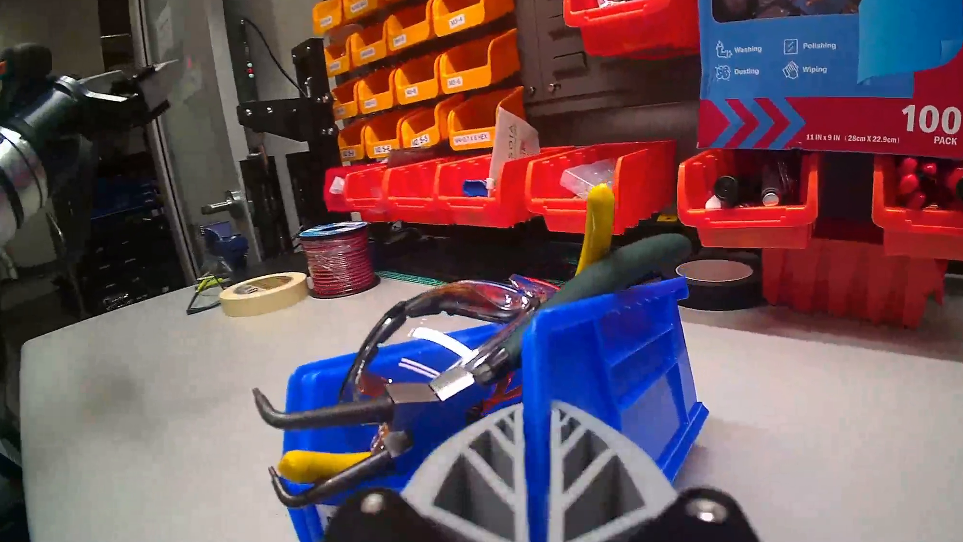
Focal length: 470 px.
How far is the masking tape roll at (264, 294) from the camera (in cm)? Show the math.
Real span ~ 11.0 cm
Edge pixels: (221, 305), (306, 284)
Apparent span = sqrt((306 - 221)**2 + (305 - 284)**2) = 88 px
Distance from the camera = focal length * real span / apparent span = 470 * 11.0 / 88 = 58.8 cm
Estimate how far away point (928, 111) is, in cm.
25.5
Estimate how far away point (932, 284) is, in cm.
33.8
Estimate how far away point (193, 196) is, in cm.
160.7
